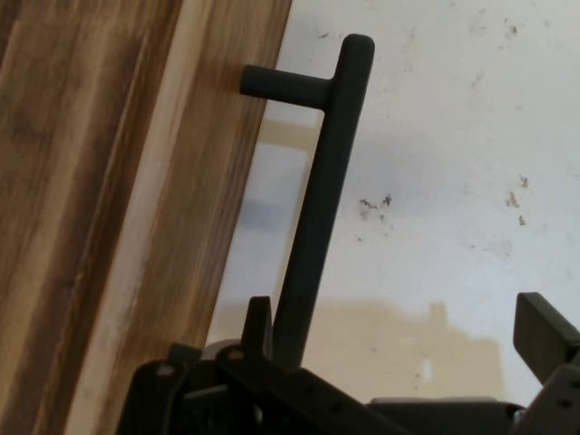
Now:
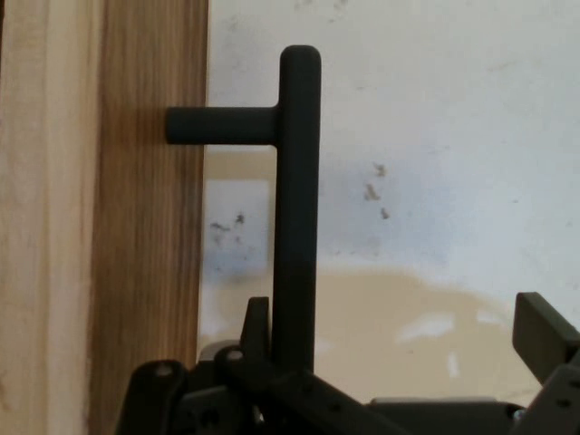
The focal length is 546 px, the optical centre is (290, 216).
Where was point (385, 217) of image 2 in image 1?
[522, 223]
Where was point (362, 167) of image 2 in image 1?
[509, 176]
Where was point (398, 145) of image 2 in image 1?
[545, 163]
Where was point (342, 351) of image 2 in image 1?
[459, 333]
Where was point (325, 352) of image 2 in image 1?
[444, 331]
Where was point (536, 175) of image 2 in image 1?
out of view
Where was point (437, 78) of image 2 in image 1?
out of view
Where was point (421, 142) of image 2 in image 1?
[567, 165]
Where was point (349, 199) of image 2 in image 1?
[491, 202]
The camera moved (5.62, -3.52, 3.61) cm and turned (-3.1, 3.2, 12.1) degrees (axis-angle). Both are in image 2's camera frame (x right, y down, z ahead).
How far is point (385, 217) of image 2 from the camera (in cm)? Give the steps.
In image 1: (522, 223)
Lens distortion: small
Without the rotation = (522, 223) rotated by (3.1, -3.2, -12.1) degrees = (481, 149)
Shift in x = 481 - 385 = 96 px
Pixels from centre = 481 - 290 = 191 px
Depth = (focal length * move right - pixels from centre * move ahead) / shift = (546 * 5.62 - 191 * 3.61) / 96 = (3068.52 - 689.51) / 96 = 2379.01 / 96 = 24.8 cm
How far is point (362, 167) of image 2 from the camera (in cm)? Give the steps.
In image 1: (509, 176)
Lens distortion: small
Without the rotation = (509, 176) rotated by (3.1, -3.2, -12.1) degrees = (460, 106)
Shift in x = 460 - 362 = 98 px
Pixels from centre = 460 - 290 = 170 px
Depth = (focal length * move right - pixels from centre * move ahead) / shift = (546 * 5.62 - 170 * 3.61) / 98 = (3068.52 - 613.7) / 98 = 2454.82 / 98 = 25.0 cm
